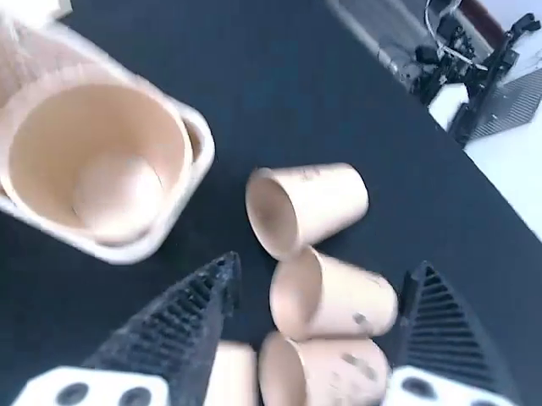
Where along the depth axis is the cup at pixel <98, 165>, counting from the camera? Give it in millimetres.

305

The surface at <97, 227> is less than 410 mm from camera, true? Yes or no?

yes

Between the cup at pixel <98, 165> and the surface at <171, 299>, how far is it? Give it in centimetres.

23.4

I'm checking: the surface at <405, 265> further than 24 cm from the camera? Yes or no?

yes

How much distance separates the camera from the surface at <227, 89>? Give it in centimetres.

37.4

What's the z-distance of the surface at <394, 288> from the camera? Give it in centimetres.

41.5

